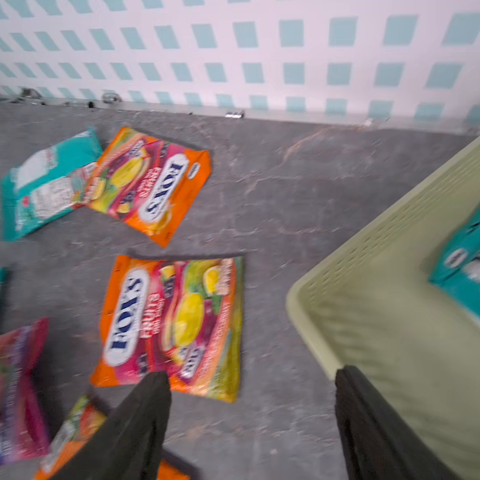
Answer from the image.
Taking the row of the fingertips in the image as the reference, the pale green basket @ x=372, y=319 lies above it.
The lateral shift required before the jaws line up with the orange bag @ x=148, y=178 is 0.145 m left.
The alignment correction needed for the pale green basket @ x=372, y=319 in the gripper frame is 0.115 m right and 0.095 m down.
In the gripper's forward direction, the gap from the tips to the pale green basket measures 0.140 m.
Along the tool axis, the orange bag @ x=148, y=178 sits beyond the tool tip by 0.303 m.
